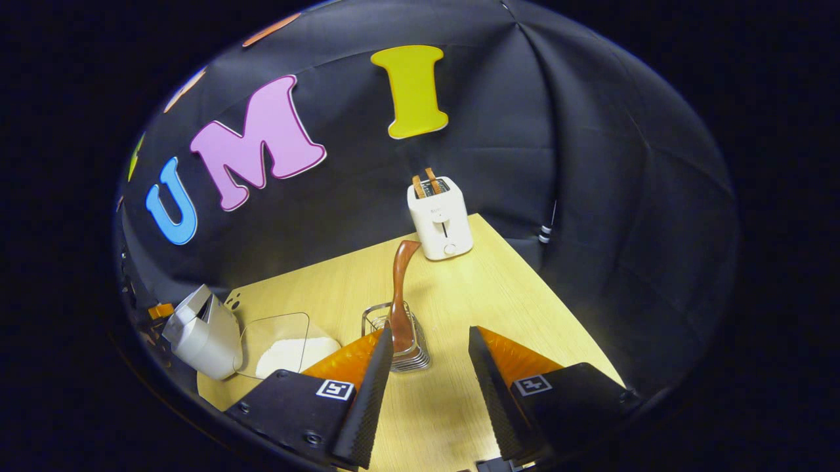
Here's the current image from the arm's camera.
**Question:** How much distance separates the camera from the wooden spoon?
**Answer:** ~24.0 cm.

**Question:** How far should the jaws open to grab the toaster at 438,210?
**Answer:** ~11.4 cm.

**Question:** The toaster at 438,210 and the wooden spoon at 401,322: distance?
**Answer:** ~26.6 cm.

